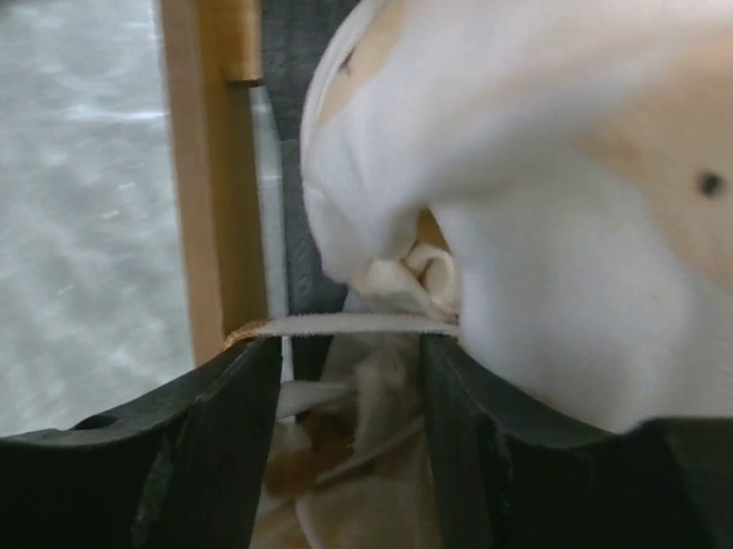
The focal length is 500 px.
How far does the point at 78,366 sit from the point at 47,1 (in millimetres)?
167

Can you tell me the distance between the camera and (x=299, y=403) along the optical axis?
0.152 m

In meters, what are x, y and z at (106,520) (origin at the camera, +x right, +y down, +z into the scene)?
(-0.031, 0.030, 0.059)

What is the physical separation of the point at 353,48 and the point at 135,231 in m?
0.168

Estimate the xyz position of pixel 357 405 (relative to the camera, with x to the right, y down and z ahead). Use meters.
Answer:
(-0.003, 0.041, 0.154)

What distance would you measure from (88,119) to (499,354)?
0.212 meters

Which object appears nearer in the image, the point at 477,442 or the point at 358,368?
the point at 477,442

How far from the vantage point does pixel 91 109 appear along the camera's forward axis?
219mm

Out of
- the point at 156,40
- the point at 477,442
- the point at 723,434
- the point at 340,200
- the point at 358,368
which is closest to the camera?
the point at 723,434

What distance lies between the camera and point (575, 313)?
9.2 cm

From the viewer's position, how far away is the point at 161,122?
0.219m

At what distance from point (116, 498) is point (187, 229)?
8.0cm

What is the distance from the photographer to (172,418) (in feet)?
0.250

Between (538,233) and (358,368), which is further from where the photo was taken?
(358,368)

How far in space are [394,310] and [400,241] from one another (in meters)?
0.029

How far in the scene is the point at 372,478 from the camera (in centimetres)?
15.0

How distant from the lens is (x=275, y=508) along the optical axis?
0.148 metres

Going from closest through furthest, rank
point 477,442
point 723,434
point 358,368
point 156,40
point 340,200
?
point 723,434, point 477,442, point 340,200, point 358,368, point 156,40

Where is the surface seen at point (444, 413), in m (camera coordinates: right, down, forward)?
(0.018, 0.032, 0.115)

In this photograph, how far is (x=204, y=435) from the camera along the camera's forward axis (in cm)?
8.9

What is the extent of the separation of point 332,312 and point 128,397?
152 mm

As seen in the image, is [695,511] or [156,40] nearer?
[695,511]

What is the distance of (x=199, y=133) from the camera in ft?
0.402
